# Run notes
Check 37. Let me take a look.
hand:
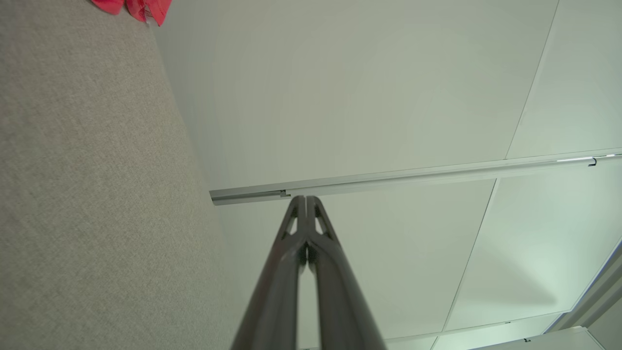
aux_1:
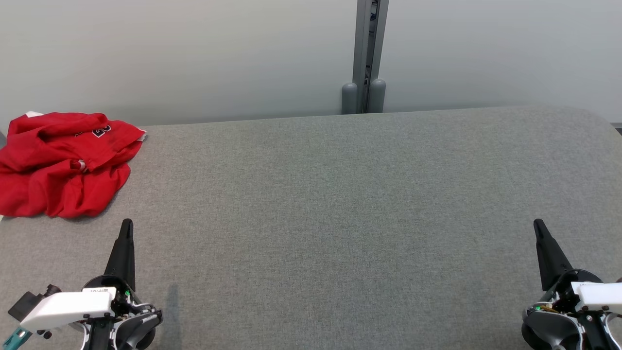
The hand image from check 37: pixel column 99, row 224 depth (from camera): 7.0 in
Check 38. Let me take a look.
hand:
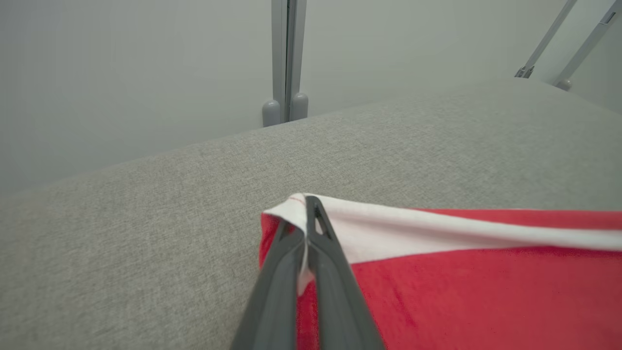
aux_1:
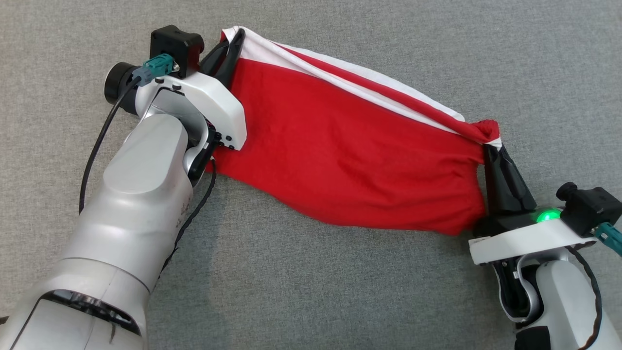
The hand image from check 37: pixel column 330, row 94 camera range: 21.2 in
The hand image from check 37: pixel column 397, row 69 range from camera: 20.5 in
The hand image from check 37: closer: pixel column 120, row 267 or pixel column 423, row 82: pixel column 120, row 267
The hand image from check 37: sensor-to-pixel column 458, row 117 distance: 23.0 in
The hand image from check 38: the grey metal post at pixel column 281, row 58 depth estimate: 17.8 in
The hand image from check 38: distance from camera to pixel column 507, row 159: 8.5 in
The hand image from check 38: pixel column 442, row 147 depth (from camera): 8.7 in
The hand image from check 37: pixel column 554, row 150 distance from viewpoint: 25.6 in
